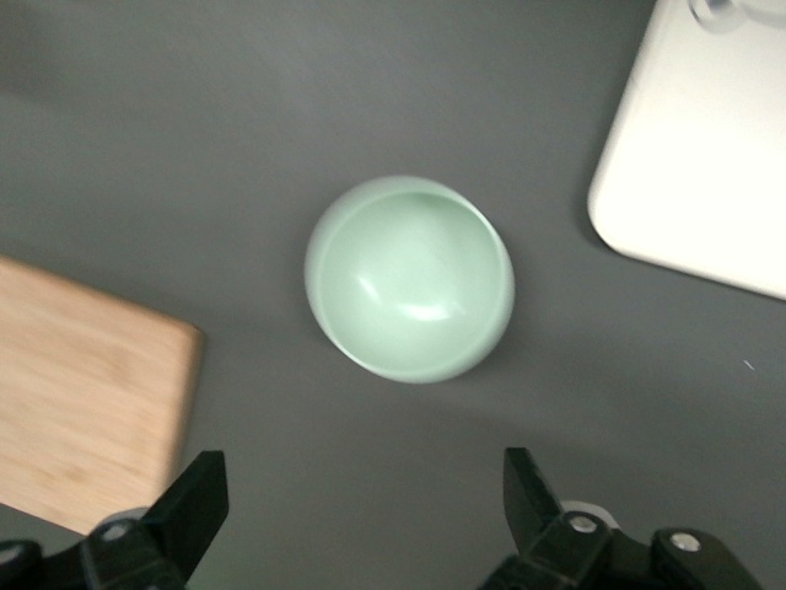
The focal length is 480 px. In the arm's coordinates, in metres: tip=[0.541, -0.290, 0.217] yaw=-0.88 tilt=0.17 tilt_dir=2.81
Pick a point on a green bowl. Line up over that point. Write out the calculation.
Green bowl: at (410, 271)
Where the gripper would land: (420, 338)
Error right in the picture ≈ -0.009 m
Error up in the picture ≈ 0.047 m
Picture right, in the arm's axes = (cos(yaw), sin(yaw)) = (cos(-0.88), sin(-0.88)) = (0.637, -0.771)
Picture up, in the arm's axes = (-sin(yaw), cos(yaw)) = (0.771, 0.637)
Move = error right · picture right + error up · picture up = -0.009 · (0.637, -0.771) + 0.047 · (0.771, 0.637) = (0.031, 0.037) m
Target = tip + move = (0.541, -0.290) + (0.031, 0.037) = (0.572, -0.253) m
Distance to move = √(0.031² + 0.037²) = 0.048 m
Lined up to begin with (within 0.02 m)? 0.048 ≥ 0.02, so no
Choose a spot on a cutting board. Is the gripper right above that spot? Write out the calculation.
Cutting board: at (100, 369)
Where the gripper would land: (420, 338)
Error right in the picture ≈ -0.284 m
Error up in the picture ≈ -0.036 m
Picture right, in the arm's axes = (cos(yaw), sin(yaw)) = (cos(-0.88), sin(-0.88)) = (0.637, -0.771)
Picture up, in the arm's axes = (-sin(yaw), cos(yaw)) = (0.771, 0.637)
Move = error right · picture right + error up · picture up = -0.284 · (0.637, -0.771) + (-0.036) · (0.771, 0.637) = (-0.209, 0.196) m
Target = tip + move = (0.541, -0.290) + (-0.209, 0.196) = (0.332, -0.094) m
Distance to move = √((-0.209)² + 0.196²) = 0.287 m
Lined up (within 0.02 m)? 0.287 ≥ 0.02, so no
